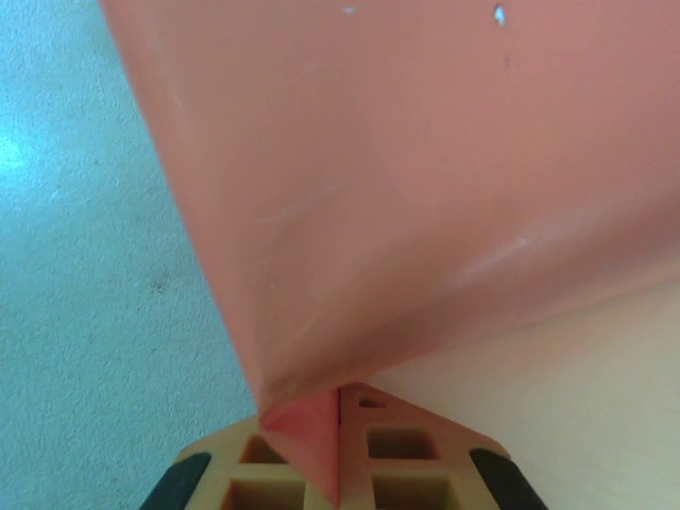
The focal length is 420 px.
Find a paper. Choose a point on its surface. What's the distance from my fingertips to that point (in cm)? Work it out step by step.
Where the fingertips would meet: at (339, 403), depth ≈ 9.4 cm
Paper: at (425, 181), depth ≈ 10.7 cm
Ahead = object depth - fingertip depth = 10.7 - 9.4 = 1.3 cm
Right of the fingertips ≈ 2.2 cm
Down from the fingertips ≈ -5.3 cm
Straight-line distance = sqrt(ahead^2 + right^2 + down^2) = sqrt(1.3^2 + 2.2^2 + (-5.3)^2) = 5.9 cm
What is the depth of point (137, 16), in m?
0.128
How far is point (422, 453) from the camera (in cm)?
7.1
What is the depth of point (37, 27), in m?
0.130
